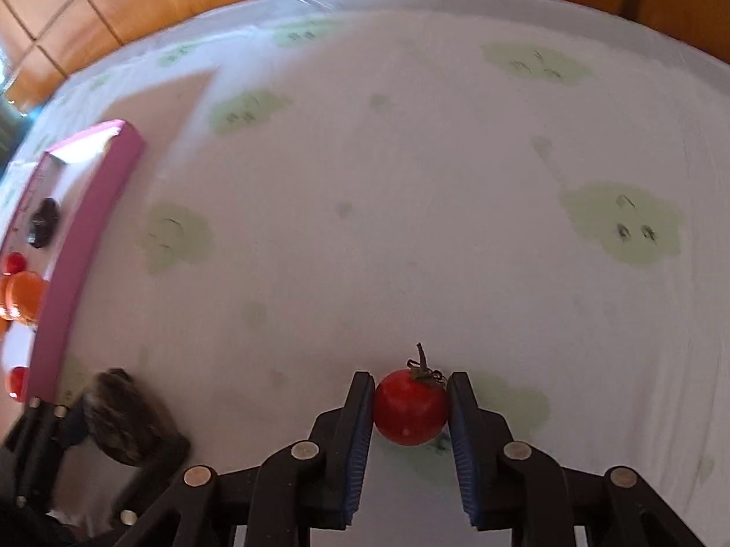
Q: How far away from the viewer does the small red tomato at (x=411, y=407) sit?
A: 10.4 centimetres
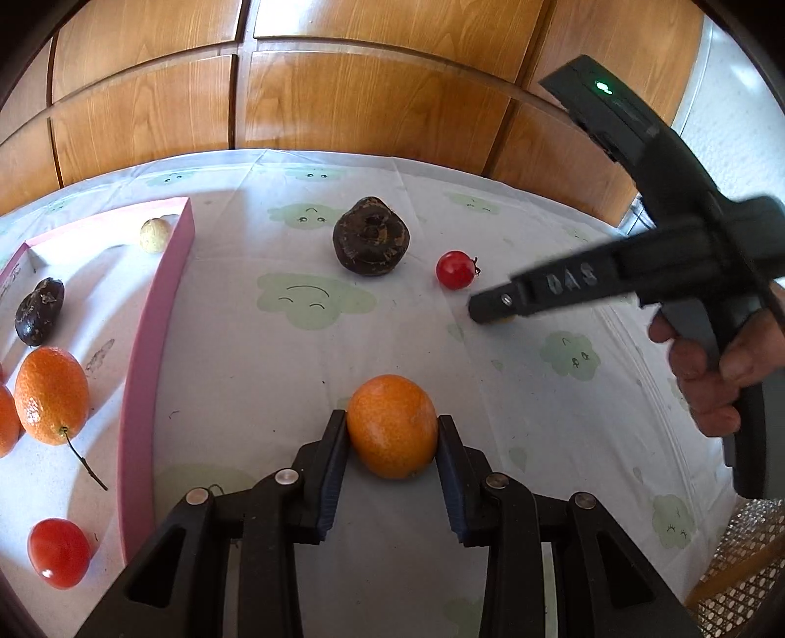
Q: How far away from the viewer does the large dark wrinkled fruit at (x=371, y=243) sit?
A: 17.4 centimetres
